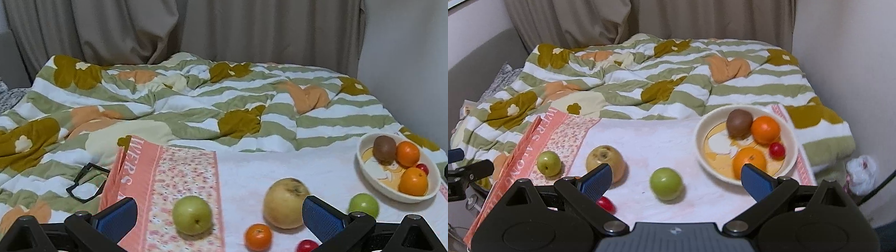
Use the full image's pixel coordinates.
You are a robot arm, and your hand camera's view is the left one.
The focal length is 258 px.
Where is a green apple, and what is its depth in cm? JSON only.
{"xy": [192, 215], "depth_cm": 31.9}
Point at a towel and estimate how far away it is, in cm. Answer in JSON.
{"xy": [288, 166], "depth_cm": 45.4}
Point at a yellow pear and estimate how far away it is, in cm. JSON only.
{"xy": [285, 203], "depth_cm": 32.1}
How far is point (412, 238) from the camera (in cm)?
7.8
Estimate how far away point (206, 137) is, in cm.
83.0
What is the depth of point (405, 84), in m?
0.98
